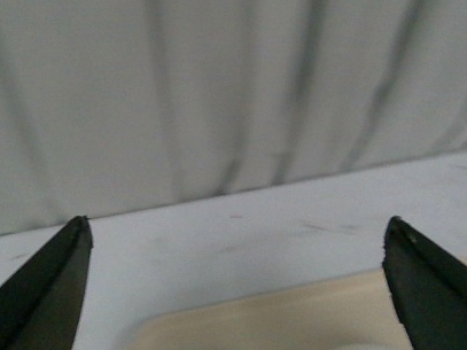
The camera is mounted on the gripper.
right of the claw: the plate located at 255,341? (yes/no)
Yes.
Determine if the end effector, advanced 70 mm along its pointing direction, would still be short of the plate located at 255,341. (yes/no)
Yes.
